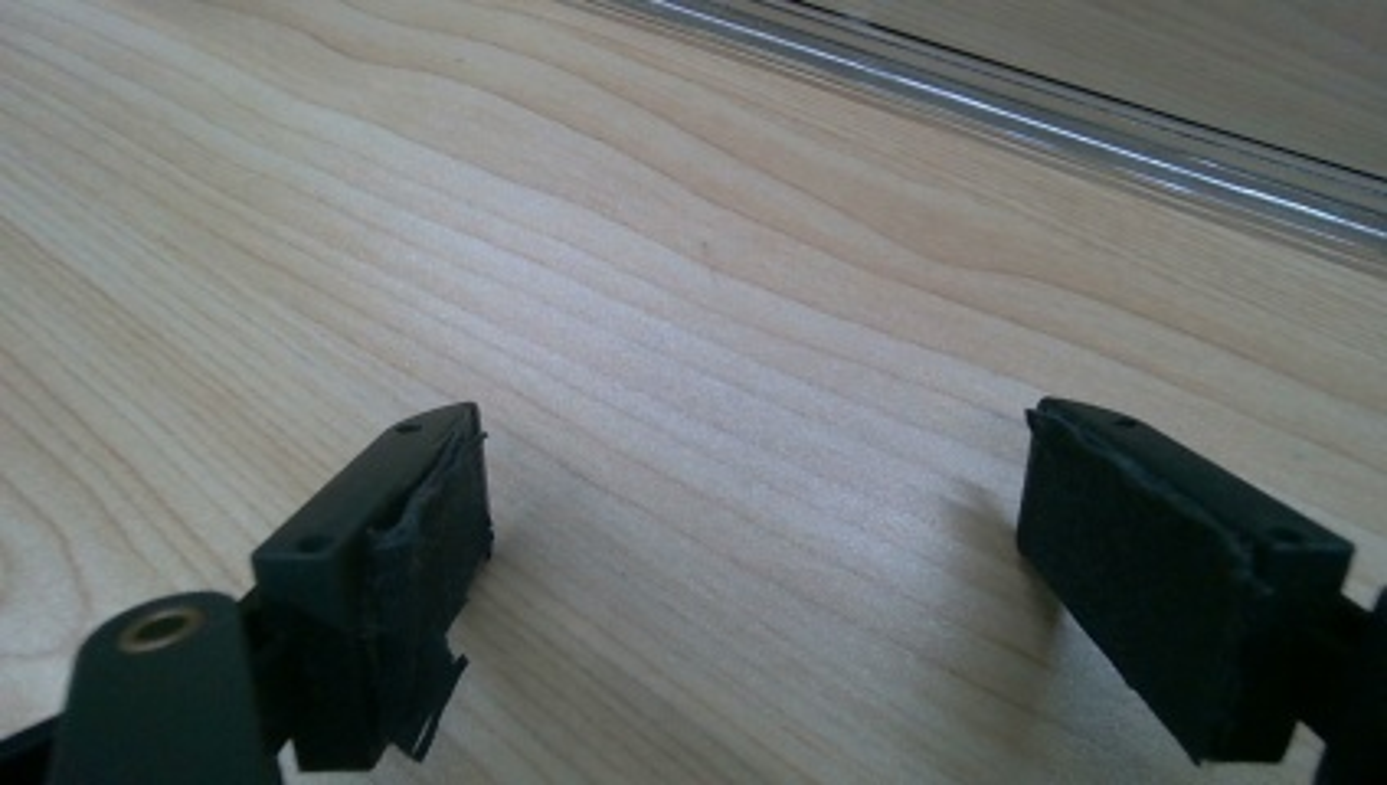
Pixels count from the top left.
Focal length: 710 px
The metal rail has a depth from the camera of 13.6 cm.
